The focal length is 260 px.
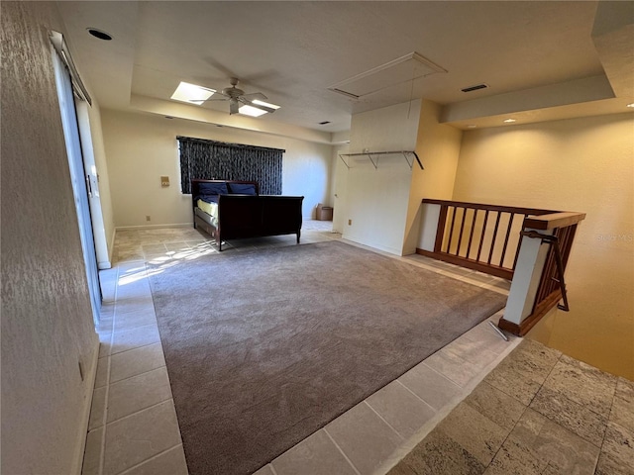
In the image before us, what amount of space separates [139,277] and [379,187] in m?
3.76

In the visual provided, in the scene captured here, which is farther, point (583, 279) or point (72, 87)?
point (583, 279)

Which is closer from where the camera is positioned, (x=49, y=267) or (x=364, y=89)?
(x=49, y=267)

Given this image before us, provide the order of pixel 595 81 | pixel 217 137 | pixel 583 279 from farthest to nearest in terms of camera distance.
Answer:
pixel 217 137 > pixel 583 279 > pixel 595 81

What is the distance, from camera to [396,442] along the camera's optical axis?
1.20m

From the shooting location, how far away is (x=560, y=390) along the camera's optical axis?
61.9 inches

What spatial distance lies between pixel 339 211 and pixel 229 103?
3148 mm

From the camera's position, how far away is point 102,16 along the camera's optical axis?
1.95m

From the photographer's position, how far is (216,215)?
13.5 ft

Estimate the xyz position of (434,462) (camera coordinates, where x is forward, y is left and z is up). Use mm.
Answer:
(1123, -513, -985)

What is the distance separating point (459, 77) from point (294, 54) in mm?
1937

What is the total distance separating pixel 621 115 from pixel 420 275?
10.1 feet

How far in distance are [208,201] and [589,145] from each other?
5717mm

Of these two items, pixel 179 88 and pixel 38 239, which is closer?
pixel 38 239

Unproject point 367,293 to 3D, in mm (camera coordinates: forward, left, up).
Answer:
(2764, -538, -602)

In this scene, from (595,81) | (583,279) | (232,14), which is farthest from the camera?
(583,279)

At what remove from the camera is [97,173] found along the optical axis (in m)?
3.00

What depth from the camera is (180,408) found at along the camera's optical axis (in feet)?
4.31

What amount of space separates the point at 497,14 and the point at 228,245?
165 inches

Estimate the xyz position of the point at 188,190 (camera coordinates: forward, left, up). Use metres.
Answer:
(5.59, 2.79, 1.02)

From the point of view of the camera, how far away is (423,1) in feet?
5.95

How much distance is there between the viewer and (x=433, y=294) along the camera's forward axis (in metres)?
2.81

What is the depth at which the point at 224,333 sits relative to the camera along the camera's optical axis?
76.4 inches
